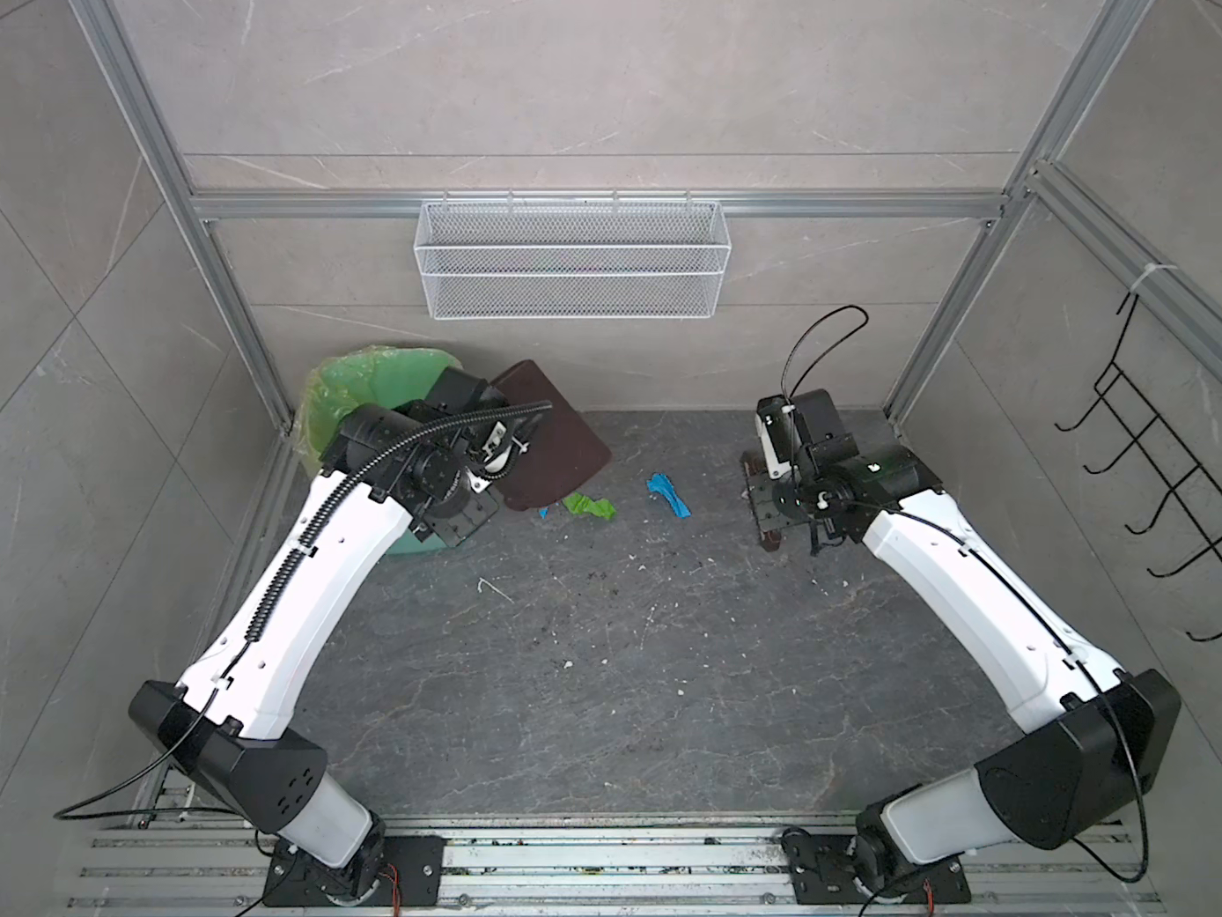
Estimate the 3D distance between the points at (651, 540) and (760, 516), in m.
0.341
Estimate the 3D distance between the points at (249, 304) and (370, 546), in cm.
81.9
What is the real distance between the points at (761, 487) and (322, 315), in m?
0.790
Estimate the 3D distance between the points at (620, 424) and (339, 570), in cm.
83.2
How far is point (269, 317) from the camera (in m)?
1.108
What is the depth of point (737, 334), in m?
1.143
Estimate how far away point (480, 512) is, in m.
0.644
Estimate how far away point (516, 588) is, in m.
0.997
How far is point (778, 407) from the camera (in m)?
0.626
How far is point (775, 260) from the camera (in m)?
1.026
